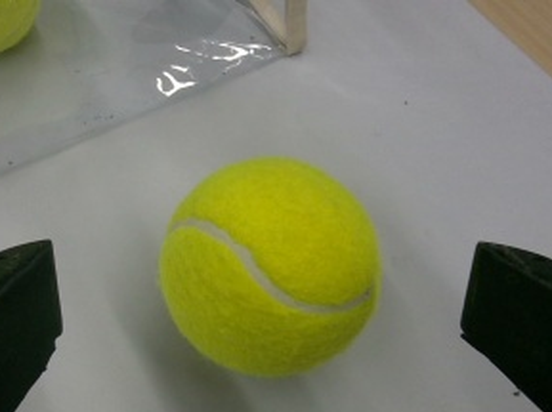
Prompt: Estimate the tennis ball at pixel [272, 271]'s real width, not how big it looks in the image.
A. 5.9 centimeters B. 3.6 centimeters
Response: A.

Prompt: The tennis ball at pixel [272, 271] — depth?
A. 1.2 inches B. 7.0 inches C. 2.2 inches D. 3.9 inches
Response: D.

